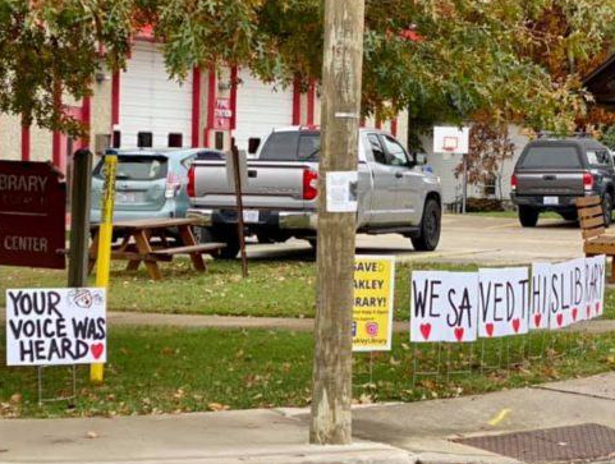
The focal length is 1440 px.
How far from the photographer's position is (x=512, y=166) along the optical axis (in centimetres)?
4505

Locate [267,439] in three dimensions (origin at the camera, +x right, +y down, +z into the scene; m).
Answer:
(-0.24, 1.24, 8.66)

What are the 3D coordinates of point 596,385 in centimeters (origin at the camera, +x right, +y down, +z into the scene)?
(220, 117, 1098)

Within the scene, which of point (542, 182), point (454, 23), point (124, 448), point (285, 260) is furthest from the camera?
point (542, 182)

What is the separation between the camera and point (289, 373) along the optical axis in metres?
11.1

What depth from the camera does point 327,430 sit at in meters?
8.46

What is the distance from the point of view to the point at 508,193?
45194 millimetres

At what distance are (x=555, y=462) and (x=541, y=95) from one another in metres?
3.34

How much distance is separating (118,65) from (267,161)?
945cm

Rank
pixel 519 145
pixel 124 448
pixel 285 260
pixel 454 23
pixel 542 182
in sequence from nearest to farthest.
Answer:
pixel 124 448 → pixel 454 23 → pixel 285 260 → pixel 542 182 → pixel 519 145

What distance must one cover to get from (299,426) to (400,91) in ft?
9.78

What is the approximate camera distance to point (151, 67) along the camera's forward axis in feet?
114

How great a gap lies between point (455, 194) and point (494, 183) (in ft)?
4.56

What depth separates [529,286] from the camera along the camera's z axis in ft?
37.4

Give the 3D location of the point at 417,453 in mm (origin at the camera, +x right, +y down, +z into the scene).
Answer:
(646, 1298, 8465)

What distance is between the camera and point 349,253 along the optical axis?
8412 millimetres

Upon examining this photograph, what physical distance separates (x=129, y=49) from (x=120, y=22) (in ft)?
5.69

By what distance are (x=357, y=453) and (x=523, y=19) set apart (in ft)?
14.0

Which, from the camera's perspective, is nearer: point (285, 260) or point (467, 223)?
point (285, 260)

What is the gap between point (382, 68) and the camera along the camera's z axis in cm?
1039

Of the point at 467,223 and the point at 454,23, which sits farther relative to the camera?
the point at 467,223

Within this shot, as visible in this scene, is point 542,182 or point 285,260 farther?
point 542,182

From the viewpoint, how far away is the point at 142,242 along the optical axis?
1776 centimetres
